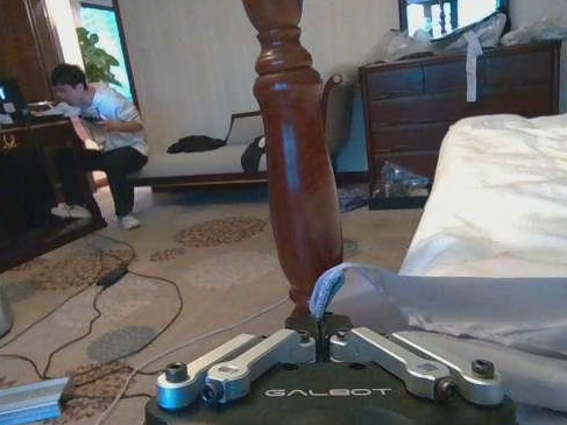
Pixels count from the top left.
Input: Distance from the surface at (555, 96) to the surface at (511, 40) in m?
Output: About 0.42 m.
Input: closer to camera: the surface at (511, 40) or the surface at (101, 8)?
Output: The surface at (511, 40).
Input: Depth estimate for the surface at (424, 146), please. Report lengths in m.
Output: About 3.00 m.
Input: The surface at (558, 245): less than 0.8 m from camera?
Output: Yes.
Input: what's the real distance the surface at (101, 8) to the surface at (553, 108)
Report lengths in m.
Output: About 4.05 m.
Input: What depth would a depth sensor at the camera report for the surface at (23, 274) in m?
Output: About 2.55 m.
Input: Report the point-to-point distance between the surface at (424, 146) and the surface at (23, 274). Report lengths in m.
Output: About 2.53 m.
